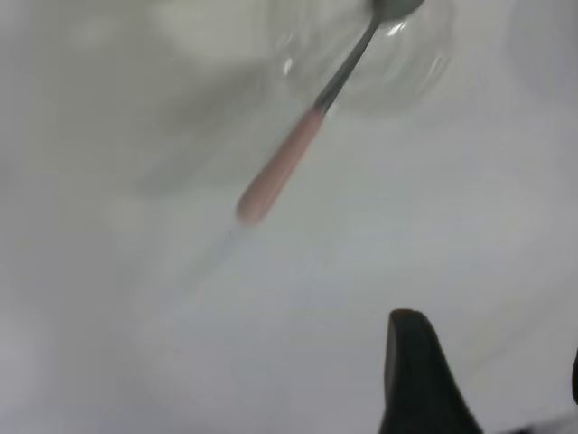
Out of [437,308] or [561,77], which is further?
[437,308]

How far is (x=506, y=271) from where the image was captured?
35.9 cm

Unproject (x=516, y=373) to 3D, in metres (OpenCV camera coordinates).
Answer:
(0.158, 0.108, 0.400)

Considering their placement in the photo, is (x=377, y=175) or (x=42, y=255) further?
(x=377, y=175)

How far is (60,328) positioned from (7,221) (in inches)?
2.54

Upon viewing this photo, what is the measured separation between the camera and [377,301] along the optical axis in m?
0.341

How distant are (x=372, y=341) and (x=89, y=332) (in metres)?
0.169

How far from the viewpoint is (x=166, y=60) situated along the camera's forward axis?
25.3 centimetres

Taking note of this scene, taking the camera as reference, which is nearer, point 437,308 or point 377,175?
point 377,175

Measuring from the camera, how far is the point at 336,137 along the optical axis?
291 millimetres

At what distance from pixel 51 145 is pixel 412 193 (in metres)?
0.190

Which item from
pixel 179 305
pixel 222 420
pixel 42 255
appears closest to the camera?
pixel 42 255

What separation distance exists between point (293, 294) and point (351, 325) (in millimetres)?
47

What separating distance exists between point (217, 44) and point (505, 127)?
16.9 cm

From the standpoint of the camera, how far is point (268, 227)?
0.987 feet

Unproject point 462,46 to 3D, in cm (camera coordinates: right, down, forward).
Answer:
(8.7, -9.2, 29.1)

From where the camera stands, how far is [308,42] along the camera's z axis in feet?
0.877

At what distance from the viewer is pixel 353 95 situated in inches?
11.18

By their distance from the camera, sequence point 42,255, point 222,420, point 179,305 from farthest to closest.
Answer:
1. point 222,420
2. point 179,305
3. point 42,255

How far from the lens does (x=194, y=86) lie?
0.261 m

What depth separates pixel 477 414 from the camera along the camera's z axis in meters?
0.405

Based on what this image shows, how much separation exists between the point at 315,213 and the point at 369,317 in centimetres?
8.3

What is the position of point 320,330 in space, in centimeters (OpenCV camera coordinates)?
(1.5, 6.5, 33.8)
